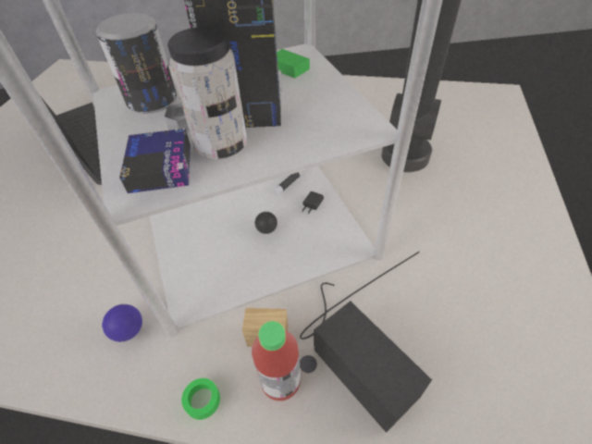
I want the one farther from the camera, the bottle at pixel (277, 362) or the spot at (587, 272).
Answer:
the spot at (587, 272)
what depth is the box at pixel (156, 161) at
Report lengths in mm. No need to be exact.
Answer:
approximately 433 millimetres
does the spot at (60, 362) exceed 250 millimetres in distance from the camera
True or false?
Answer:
true
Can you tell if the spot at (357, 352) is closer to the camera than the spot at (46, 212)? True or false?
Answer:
true
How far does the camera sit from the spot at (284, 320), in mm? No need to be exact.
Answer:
approximately 547 millimetres
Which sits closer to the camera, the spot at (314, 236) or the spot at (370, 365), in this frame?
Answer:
the spot at (370, 365)
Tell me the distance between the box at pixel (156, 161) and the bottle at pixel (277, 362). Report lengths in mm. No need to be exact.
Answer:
approximately 268 millimetres
